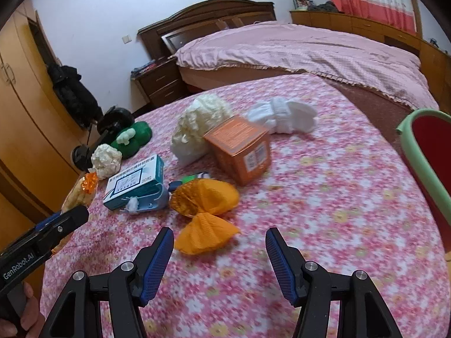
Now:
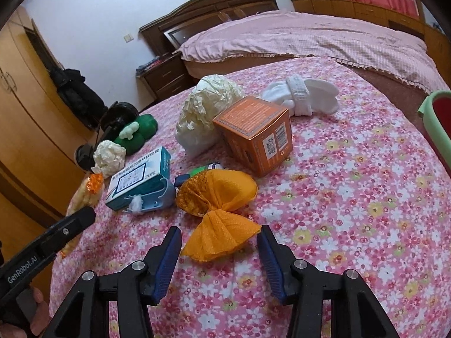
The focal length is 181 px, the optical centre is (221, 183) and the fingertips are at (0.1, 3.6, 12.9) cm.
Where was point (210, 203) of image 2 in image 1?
[199, 207]
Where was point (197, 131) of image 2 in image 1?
[190, 144]
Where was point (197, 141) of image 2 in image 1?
[189, 152]
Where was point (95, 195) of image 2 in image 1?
[90, 195]
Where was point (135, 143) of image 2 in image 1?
[130, 148]
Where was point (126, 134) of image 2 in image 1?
[123, 140]
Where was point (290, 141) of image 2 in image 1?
[269, 156]
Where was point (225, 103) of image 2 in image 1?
[215, 121]
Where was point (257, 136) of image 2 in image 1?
[239, 153]
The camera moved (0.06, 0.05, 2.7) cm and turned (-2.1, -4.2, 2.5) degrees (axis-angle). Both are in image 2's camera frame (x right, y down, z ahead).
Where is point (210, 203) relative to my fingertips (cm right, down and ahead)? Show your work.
Match in image 1: (199, 207)
Lens distortion: small
Corrected for the turn = (199, 207) rotated by (2.1, 4.2, -2.5) degrees = (213, 201)
Disparity in x = 213 - 210 = 3 px, too small to triangulate
Depth by eye ≈ 12.6 cm
Right of the camera = (x - centre x) * depth / focal length = (210 - 221) * 12.6 / 181 = -0.8 cm
Down from the camera = (y - centre y) * depth / focal length = (203 - 183) * 12.6 / 181 = 1.4 cm
From the fingertips = (right, down, depth) - fingertips = (-0.8, 1.4, 12.6) - (0.1, 3.6, 12.9) = (-0.9, -2.2, -0.3) cm
Is that point where the fingertips would close? no
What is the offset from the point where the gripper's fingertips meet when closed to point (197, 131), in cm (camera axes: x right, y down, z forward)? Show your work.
Match in image 1: (190, 144)
Lens distortion: small
Corrected for the turn = (190, 144) rotated by (2.1, 4.2, -2.5) degrees = (202, 139)
Disparity in y = 139 - 131 = 8 px, too small to triangulate
Depth by eye ≈ 15.7 cm
Right of the camera ≈ -2.1 cm
Down from the camera ≈ -4.7 cm
From the fingertips = (right, down, depth) - fingertips = (-2.1, -4.7, 15.7) - (0.1, 3.6, 12.9) = (-2.2, -8.3, 2.8) cm
Is that point where the fingertips would close? no
